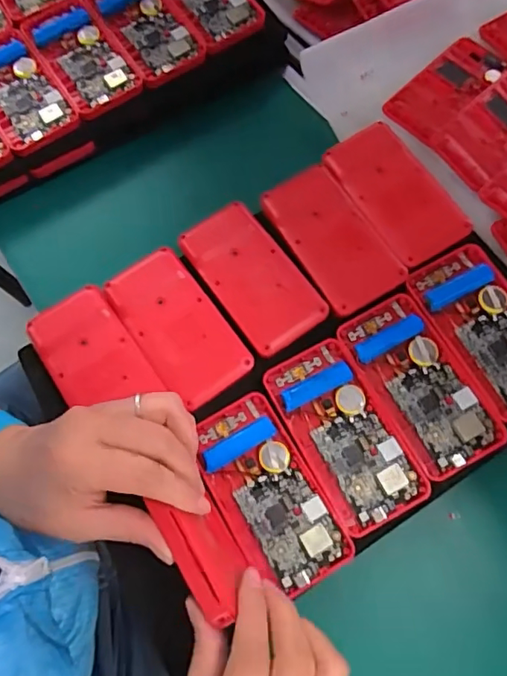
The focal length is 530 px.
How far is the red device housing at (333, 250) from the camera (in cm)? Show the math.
Opposite edges: (289, 179), (376, 300)
Real span ≈ 11.3 cm
Span in pixels = √((376 − 289)² + (300 − 179)²) = 149 px
Distance from the camera = focal length × real span ÷ span in pixels = 530 × 11.3 ÷ 149 = 40.2 cm
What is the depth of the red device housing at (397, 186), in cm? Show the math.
Opposite edges: (351, 136), (442, 252)
Real span ≈ 11.5 cm
Span in pixels = √((442 − 351)² + (252 − 136)²) = 147 px
Distance from the camera = focal length × real span ÷ span in pixels = 530 × 11.5 ÷ 147 = 41.5 cm
